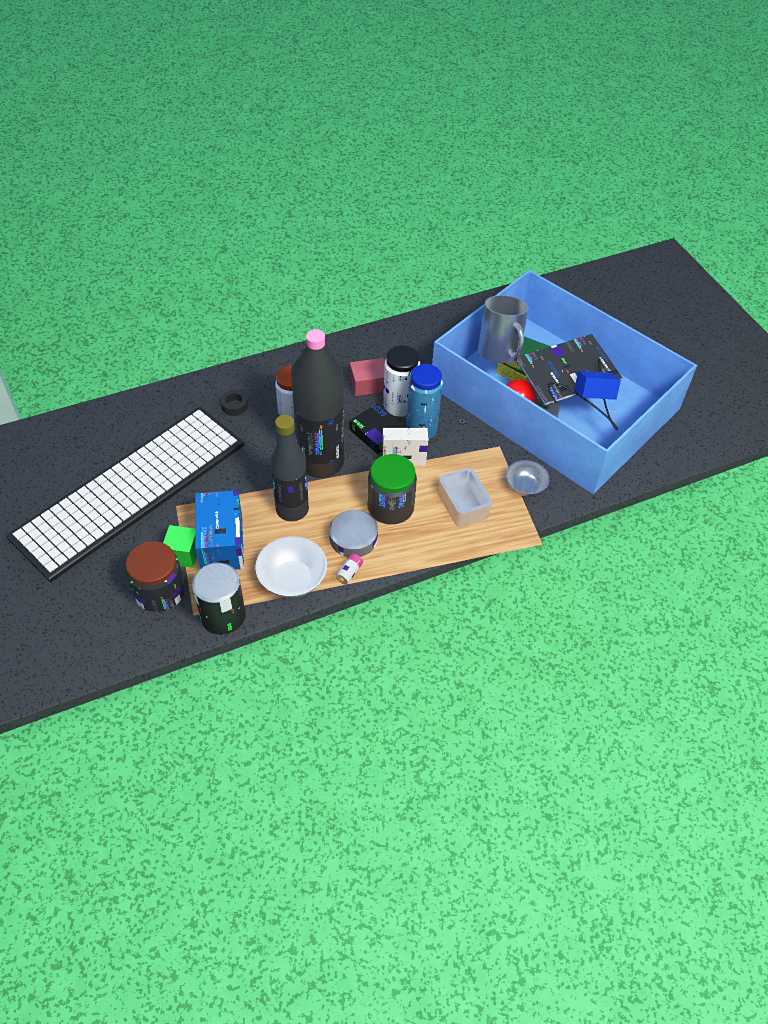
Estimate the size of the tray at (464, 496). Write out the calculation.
True size: about 10.5 cm
Opposite edges: (451, 473), (478, 521)
Size in pixels = sqrt((478 - 451)^2 + (521 - 473)^2) = 55 px
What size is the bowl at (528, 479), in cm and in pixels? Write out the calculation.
True size: about 7.4 cm
Opposite edges: (513, 463), (541, 492)
Size in pixels = sqrt((541 - 513)^2 + (492 - 463)^2) = 40 px
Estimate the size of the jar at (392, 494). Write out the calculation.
True size: about 12.5 cm
Opposite edges: (392, 454), (392, 524)
Size in pixels = 524 - 454 = 70 px
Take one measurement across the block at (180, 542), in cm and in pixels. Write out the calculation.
True size: about 5.6 cm
Opposite edges: (178, 559), (183, 527)
Size in pixels = sqrt((183 - 178)^2 + (559 - 527)^2) = 32 px
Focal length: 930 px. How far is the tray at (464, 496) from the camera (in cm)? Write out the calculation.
Distance = focal length * true size / size in pixels = 930 * 10.5 / 55 = 177.5 cm
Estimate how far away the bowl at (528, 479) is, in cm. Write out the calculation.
Distance = focal length * true size / size in pixels = 930 * 7.4 / 40 = 172.1 cm
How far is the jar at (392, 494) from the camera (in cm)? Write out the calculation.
Distance = focal length * true size / size in pixels = 930 * 12.5 / 70 = 166.1 cm
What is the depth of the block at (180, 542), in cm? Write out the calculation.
Distance = focal length * true size / size in pixels = 930 * 5.6 / 32 = 162.8 cm
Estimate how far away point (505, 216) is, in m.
3.516
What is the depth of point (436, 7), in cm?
450.0
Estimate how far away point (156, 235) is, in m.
3.393
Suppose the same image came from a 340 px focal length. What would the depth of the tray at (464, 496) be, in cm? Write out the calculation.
Distance = focal length * true size / size in pixels = 340 * 10.5 / 55 = 64.9 cm
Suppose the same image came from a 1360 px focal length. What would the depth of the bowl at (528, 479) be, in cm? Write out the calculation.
Distance = focal length * true size / size in pixels = 1360 * 7.4 / 40 = 251.6 cm
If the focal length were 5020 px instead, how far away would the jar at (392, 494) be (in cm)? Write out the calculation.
Distance = focal length * true size / size in pixels = 5020 * 12.5 / 70 = 896.4 cm
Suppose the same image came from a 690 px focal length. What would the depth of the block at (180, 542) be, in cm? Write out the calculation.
Distance = focal length * true size / size in pixels = 690 * 5.6 / 32 = 120.7 cm
